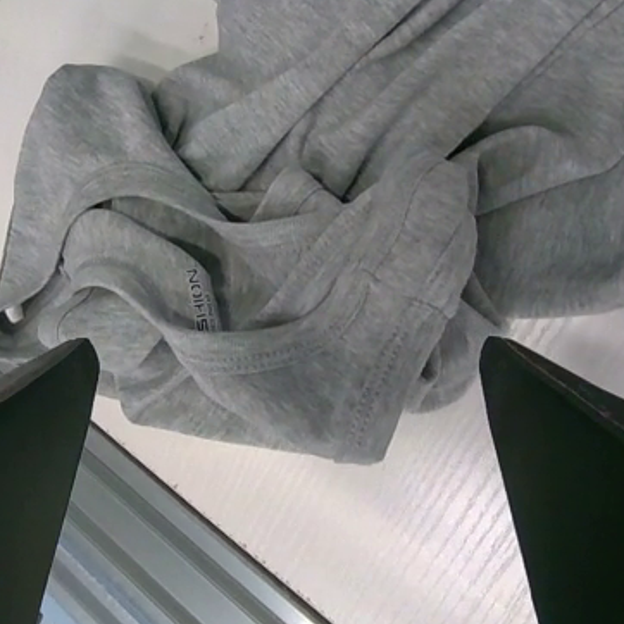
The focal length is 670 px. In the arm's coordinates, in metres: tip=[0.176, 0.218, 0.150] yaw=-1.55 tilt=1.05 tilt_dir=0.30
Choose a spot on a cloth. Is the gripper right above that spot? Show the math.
Cloth: at (505, 88)
Going straight down, the gripper lands at: (393, 355)
Gap right in the image ≈ 0.036 m
Gap up in the image ≈ 0.090 m
Image right, in the arm's axes = (cos(yaw), sin(yaw)) = (cos(-1.55), sin(-1.55)) = (0.021, -1.000)
Image up, in the arm's axes = (-sin(yaw), cos(yaw)) = (1.000, 0.021)
Move = gap right × image right + gap up × image up = 0.036 × (0.021, -1.000) + 0.090 × (1.000, 0.021) = (0.091, -0.034) m
Target = tip + move = (0.176, 0.218) + (0.091, -0.034) = (0.267, 0.184) m
Length of the move = √(0.091² + (-0.034)²) = 0.097 m
Lined up (within 0.02 m)? 0.097 ≥ 0.02, so no
